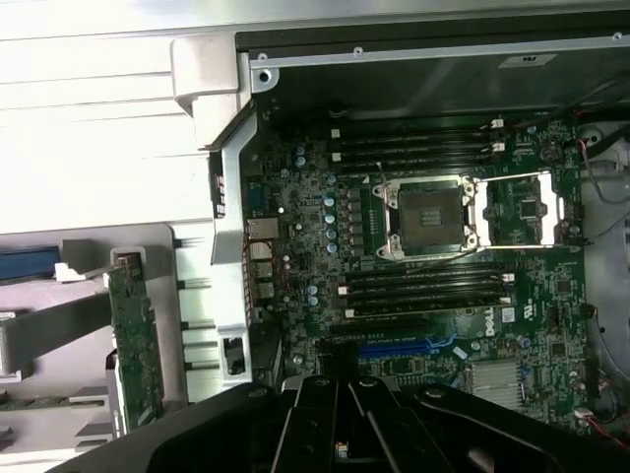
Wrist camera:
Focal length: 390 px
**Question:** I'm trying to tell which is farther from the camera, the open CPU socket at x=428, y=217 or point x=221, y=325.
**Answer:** the open CPU socket at x=428, y=217

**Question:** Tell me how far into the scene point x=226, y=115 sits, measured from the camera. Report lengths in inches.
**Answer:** 7.9 inches

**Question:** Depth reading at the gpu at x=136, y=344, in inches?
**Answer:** 12.3 inches

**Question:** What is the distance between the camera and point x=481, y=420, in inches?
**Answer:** 3.5 inches

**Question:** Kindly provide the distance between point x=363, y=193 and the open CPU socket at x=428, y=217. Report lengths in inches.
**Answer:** 2.5 inches

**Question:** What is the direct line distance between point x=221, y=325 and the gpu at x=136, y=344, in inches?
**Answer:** 5.9 inches

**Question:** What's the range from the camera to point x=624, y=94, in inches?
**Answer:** 12.3 inches

